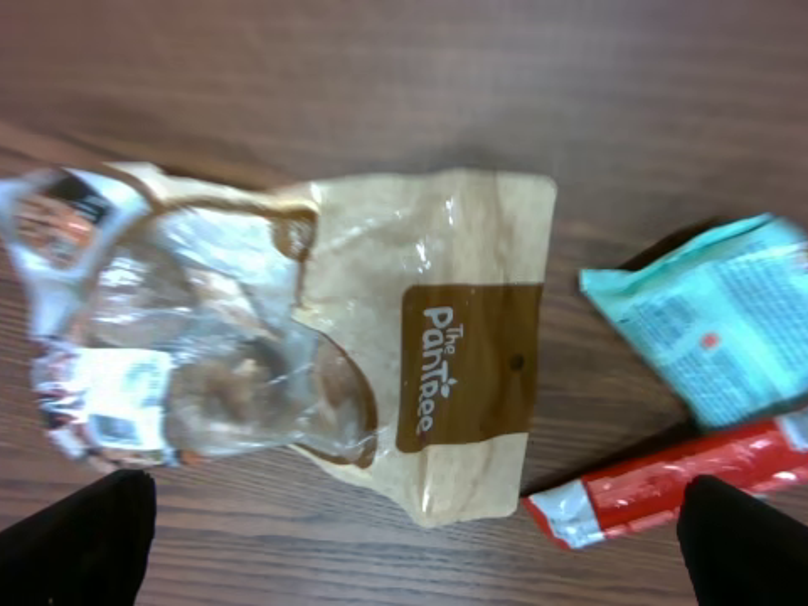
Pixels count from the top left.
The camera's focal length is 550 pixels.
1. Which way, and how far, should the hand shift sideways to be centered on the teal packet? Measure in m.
Right 0.117 meters
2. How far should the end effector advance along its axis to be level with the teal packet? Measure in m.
0.113 meters
